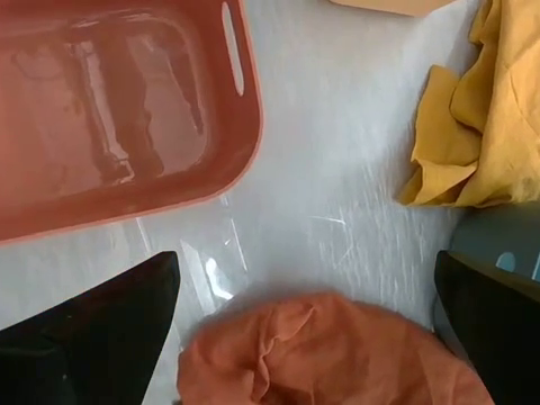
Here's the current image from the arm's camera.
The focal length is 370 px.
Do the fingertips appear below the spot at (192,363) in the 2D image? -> No.
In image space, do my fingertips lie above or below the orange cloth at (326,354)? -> In the image, the fingertips are above the orange cloth at (326,354).
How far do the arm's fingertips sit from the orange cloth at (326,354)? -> The orange cloth at (326,354) is 10.0 inches away.
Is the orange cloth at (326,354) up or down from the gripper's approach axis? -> Go down.
